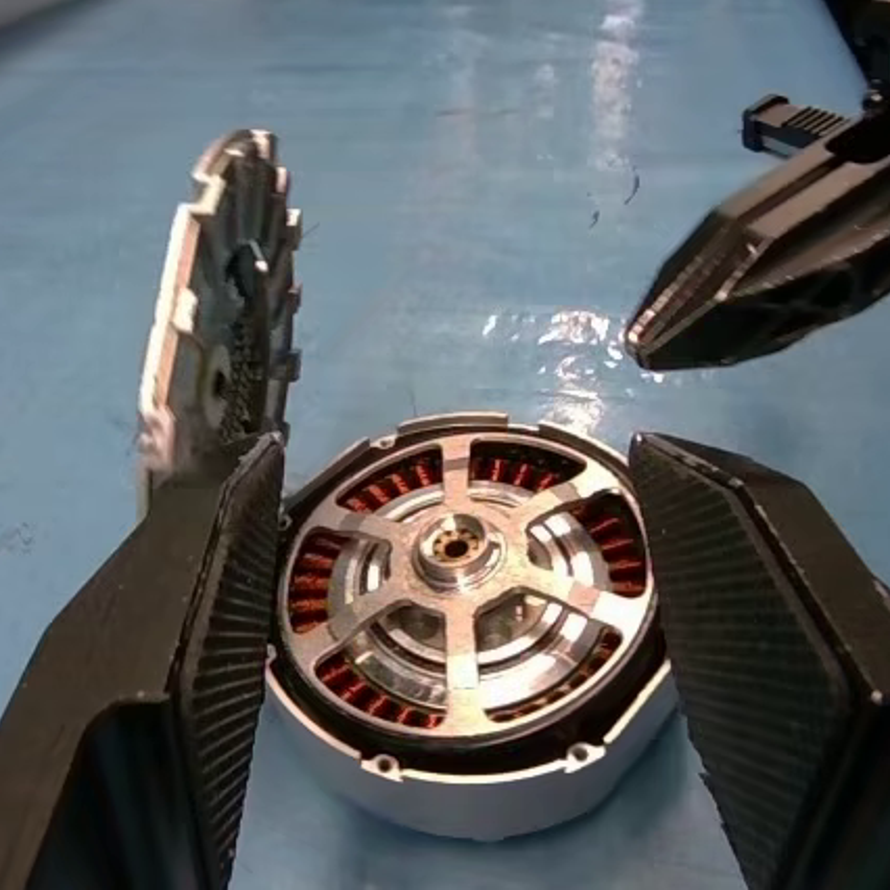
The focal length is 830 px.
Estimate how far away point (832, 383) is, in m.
0.255
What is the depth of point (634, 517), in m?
0.184
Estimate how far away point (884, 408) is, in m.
0.244
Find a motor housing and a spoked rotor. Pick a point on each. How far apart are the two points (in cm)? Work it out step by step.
Motor housing: at (452, 765), depth ~ 14.8 cm
Spoked rotor: at (456, 567), depth ~ 17.9 cm
Offset in the image plane ~ 3.0 cm
Depth offset = 17.9 - 14.8 = 3.1 cm
Total distance = sqrt(offset in the image plane**2 + depth offset**2) = sqrt(3.0**2 + 3.1**2) = 4.3 cm
